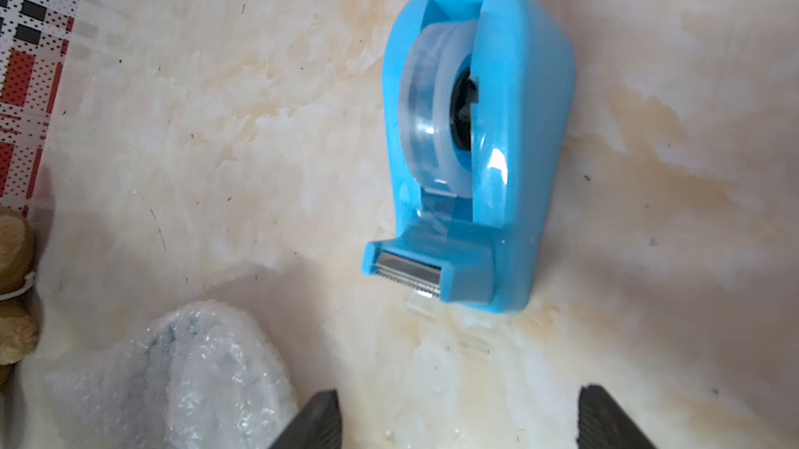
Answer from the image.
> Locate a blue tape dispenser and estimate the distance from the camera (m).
column 495, row 126, 0.113 metres
